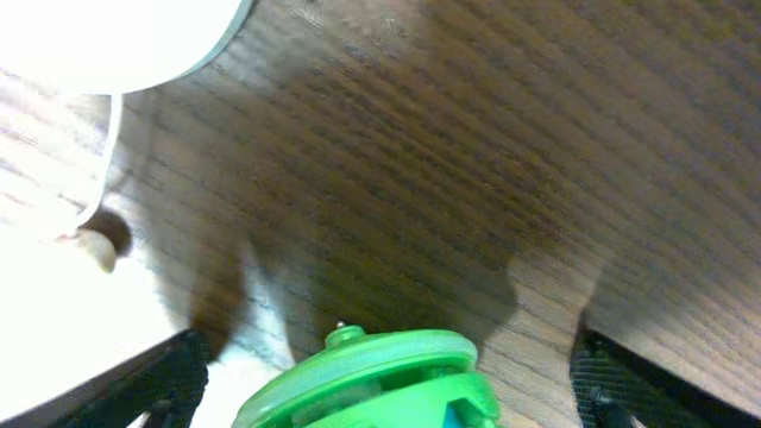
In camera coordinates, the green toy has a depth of 65 mm.
